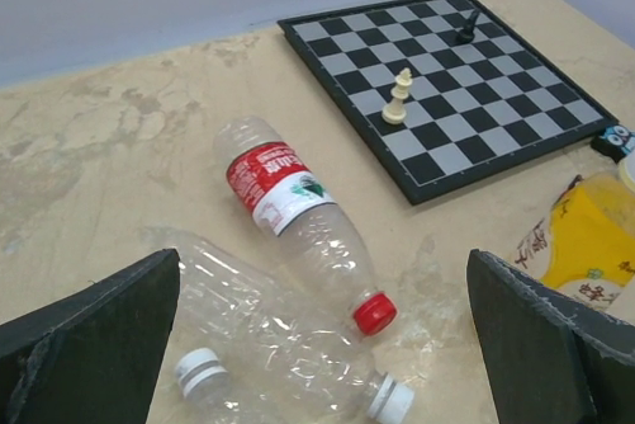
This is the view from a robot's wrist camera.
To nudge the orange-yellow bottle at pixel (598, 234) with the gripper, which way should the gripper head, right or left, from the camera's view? Right.
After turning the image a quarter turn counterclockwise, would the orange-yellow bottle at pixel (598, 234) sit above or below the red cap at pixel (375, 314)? Above.
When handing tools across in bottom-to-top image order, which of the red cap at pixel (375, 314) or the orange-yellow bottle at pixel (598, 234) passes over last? The orange-yellow bottle.
